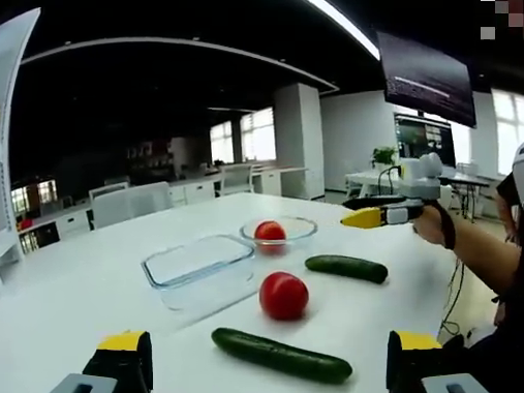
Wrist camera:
In the photo, does the dark monitor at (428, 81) lie right or left of the red tomato at (283, 293)? -> right
Vertical direction only, in the image: which way is the cucumber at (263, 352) from the red tomato at (283, 293), up or down? -> down
Which side of the dark monitor is the cucumber on in the image, left or right? -> left
Is the red tomato at (283, 293) more than 0.11 m wide from edge to edge? (yes/no) -> no
Measured from the dark monitor, is the red tomato at (283, 293) up or down in the camera frame? -> down
With the camera as the reference point, is the red tomato at (283, 293) closer or farther than the dark monitor? -> closer
The dark monitor stays put while the cucumber is moved to it. Is that move closer to the camera or farther from the camera? -> farther
